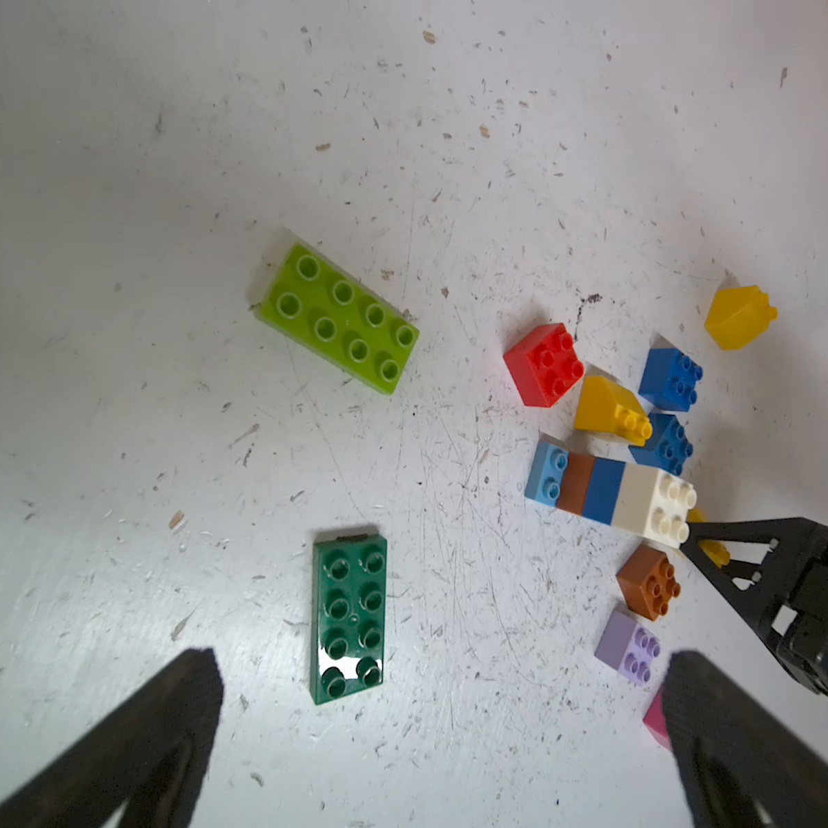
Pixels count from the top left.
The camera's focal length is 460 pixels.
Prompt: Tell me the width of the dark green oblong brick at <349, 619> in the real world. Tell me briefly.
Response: Around 3.2 cm, I'd say.

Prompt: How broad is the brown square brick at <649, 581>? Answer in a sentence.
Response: It's about 3.8 cm across.

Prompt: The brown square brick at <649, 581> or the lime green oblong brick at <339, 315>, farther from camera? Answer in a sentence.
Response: The brown square brick lies farther out.

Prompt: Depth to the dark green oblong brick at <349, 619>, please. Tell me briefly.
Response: About 20.1 cm.

